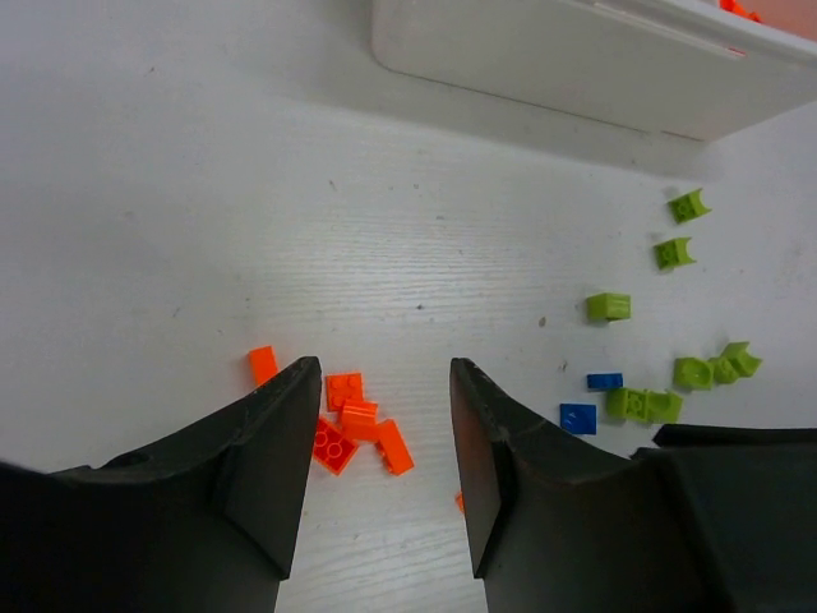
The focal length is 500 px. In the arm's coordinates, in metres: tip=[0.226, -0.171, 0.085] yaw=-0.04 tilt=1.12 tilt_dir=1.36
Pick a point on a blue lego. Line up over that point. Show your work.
Blue lego: pixel (577, 418)
Where the gripper would land: (339, 383)
Error right in the image ≈ 0.127 m
Error up in the image ≈ -0.017 m
Image right, in the arm's axes = (cos(yaw), sin(yaw)) = (cos(-0.04), sin(-0.04)) = (0.999, -0.040)
Image up, in the arm's axes = (-sin(yaw), cos(yaw)) = (0.040, 0.999)
Move = error right × image right + error up × image up = 0.127 × (0.999, -0.040) + (-0.017) × (0.040, 0.999) = (0.126, -0.022) m
New position = tip + move = (0.226, -0.171) + (0.126, -0.022) = (0.352, -0.193) m
Distance to move = √(0.126² + (-0.022)²) = 0.128 m
Lined up to begin with (within 0.02 m)? 0.128 ≥ 0.02, so no
